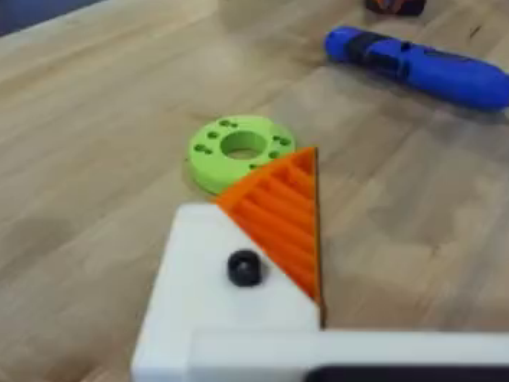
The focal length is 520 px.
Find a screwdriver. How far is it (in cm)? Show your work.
Position in the image: (459, 78)
Endpoints: (426, 91), (437, 51)
Apparent span = sqrt((437 - 426)^2 + (91 - 51)^2) = 41 px
Physical span: about 4.1 cm
Distance = focal length * physical span / apparent span = 520 * 4.1 / 41 = 52.0 cm
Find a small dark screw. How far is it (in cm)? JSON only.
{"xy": [244, 264], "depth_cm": 13.1}
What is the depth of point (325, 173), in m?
0.436
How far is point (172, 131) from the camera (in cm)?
46.9
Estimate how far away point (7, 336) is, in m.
0.305
